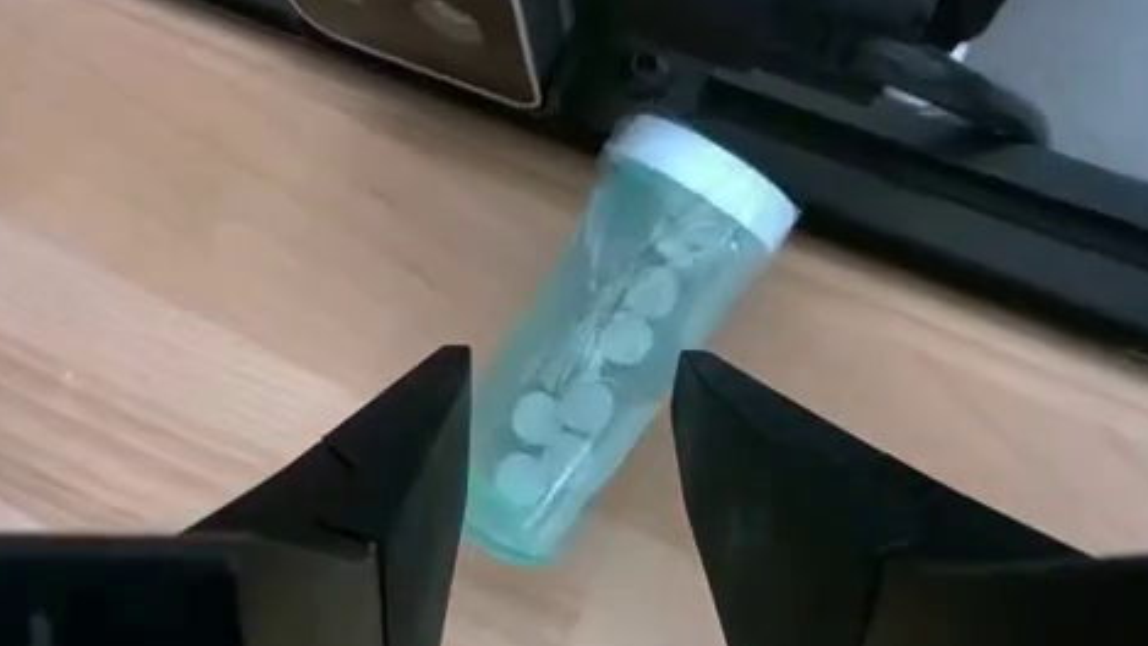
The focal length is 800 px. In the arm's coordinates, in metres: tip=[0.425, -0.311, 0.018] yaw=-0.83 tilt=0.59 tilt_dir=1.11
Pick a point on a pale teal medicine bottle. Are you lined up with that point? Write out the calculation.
Pale teal medicine bottle: at (620, 341)
Going straight down, the gripper lands at: (577, 388)
Error right in the picture ~ 0.006 m
Error up in the picture ~ 0.007 m
Picture right, in the arm's axes = (cos(yaw), sin(yaw)) = (cos(-0.83), sin(-0.83)) = (0.675, -0.738)
Picture up, in the arm's axes = (-sin(yaw), cos(yaw)) = (0.738, 0.675)
Move = error right * picture right + error up * picture up = 0.006 * (0.675, -0.738) + 0.007 * (0.738, 0.675) = (0.009, 0.000) m
Goal = tip + move = (0.425, -0.311) + (0.009, 0.000) = (0.434, -0.311) m
Length of the move = sqrt(0.009**2 + 0.000**2) = 0.009 m
Lined up (within 0.02 m)? 0.009 < 0.02, so yes
